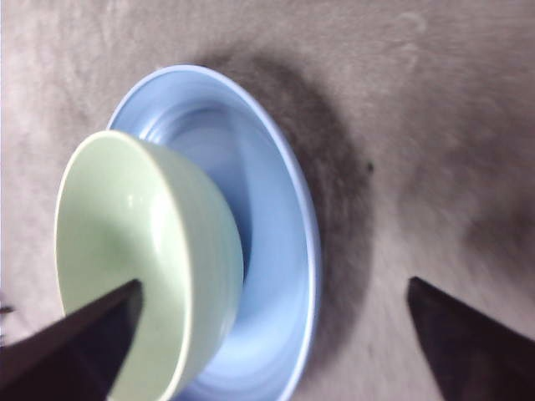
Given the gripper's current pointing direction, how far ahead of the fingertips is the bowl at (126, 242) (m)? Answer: The approach-axis offset between the TCP and the bowl at (126, 242) is 0.122 meters.
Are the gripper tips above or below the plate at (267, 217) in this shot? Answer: The gripper tips appear below the plate at (267, 217) in the shot.
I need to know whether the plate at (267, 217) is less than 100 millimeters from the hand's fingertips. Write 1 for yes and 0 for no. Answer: 1
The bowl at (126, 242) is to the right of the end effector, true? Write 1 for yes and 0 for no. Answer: 0
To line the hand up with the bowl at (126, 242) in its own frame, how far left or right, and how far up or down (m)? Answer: To line the gripper up with the bowl at (126, 242) in its own frame, it should move 0.100 meters left and 0.047 meters down.
